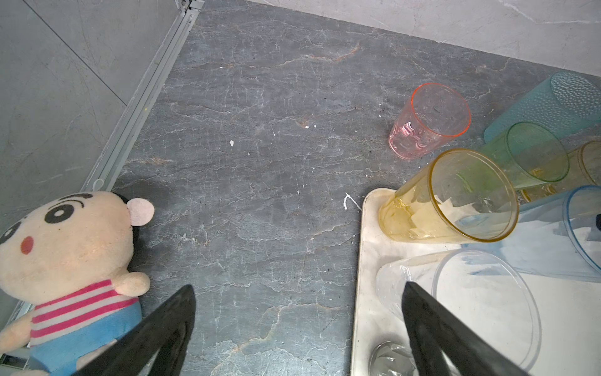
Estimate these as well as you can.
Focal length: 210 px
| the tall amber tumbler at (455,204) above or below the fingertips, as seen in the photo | above |
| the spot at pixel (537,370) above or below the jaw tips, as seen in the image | below |
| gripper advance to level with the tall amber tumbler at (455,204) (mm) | 141 |
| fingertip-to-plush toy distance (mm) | 247 |
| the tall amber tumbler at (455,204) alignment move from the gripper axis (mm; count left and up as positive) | [-179, -44] |
